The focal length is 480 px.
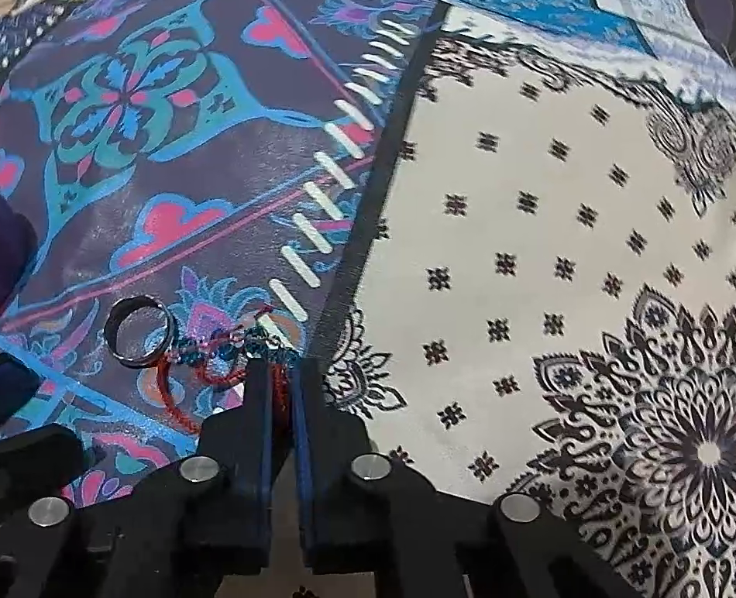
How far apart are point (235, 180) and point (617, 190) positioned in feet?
0.39

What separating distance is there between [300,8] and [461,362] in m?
0.15

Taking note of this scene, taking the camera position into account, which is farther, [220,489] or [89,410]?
[89,410]

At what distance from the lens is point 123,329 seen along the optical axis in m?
0.12

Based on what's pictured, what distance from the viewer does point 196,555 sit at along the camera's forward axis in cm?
6.4

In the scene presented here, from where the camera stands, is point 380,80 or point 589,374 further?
point 380,80

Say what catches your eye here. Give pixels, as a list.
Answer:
- cord bracelet [211, 365]
- dark ring [139, 331]

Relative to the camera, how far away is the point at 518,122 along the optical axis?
13.8cm

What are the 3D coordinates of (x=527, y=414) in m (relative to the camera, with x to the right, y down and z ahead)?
(0.042, 0.030, 0.116)

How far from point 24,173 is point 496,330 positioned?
0.18m

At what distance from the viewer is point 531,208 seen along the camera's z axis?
0.438 ft

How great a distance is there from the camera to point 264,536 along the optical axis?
0.07 m

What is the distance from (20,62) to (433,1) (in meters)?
0.21

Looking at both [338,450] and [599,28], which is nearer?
[338,450]

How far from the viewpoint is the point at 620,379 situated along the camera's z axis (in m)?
0.11

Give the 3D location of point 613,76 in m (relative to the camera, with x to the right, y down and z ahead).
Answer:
(0.099, -0.080, 0.152)

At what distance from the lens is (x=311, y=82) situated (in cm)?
14.5

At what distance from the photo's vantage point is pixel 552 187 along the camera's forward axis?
0.13m
